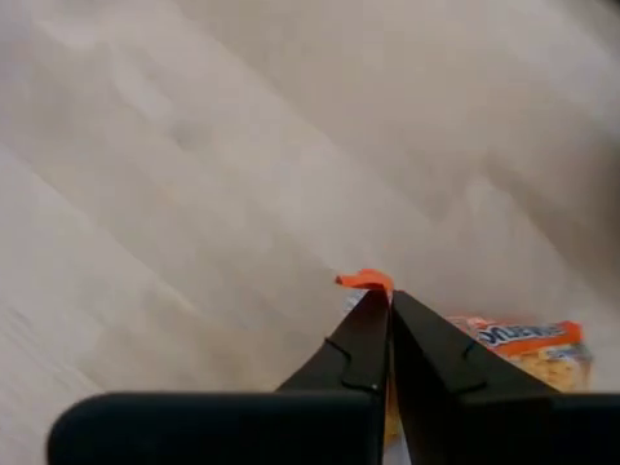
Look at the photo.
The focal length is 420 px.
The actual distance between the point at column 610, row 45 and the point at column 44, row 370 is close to 303 mm.
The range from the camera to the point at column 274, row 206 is 184 mm.
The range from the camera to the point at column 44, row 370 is 174 mm.
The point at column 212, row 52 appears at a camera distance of 193 mm.
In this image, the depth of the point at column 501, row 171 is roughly 190 mm.
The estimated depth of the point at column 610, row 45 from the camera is 200 mm.
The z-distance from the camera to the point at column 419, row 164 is 189 mm.
